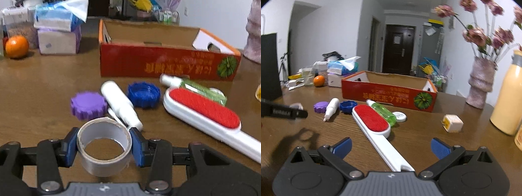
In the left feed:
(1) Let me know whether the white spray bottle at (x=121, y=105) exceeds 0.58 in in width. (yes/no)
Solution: Yes
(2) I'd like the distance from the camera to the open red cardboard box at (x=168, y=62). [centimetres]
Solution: The camera is 35.3 cm from the open red cardboard box at (x=168, y=62).
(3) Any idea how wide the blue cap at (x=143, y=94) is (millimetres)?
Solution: About 54 mm, judging by the image.
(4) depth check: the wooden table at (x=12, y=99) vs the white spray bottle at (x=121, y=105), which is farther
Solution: Farther: the wooden table
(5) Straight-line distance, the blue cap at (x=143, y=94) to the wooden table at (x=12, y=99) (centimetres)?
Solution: About 22.7 cm.
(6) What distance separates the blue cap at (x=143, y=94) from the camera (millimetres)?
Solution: Estimated at 302 mm.
